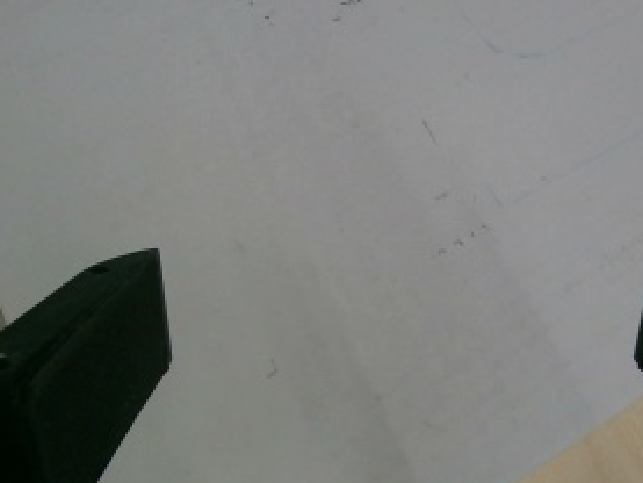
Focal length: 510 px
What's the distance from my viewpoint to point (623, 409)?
~25.2 cm

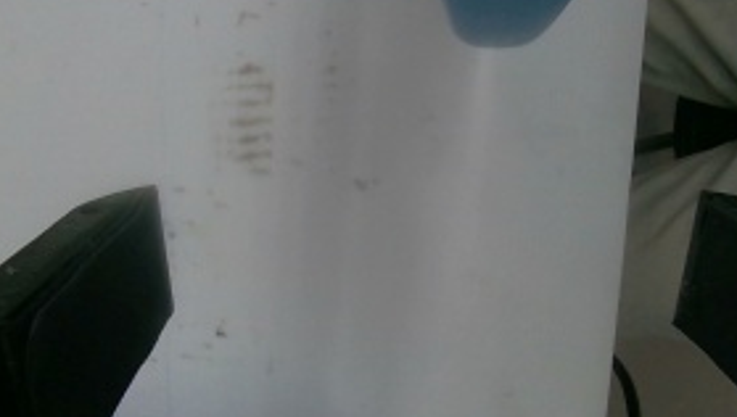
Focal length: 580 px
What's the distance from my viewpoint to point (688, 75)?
~48.2 cm

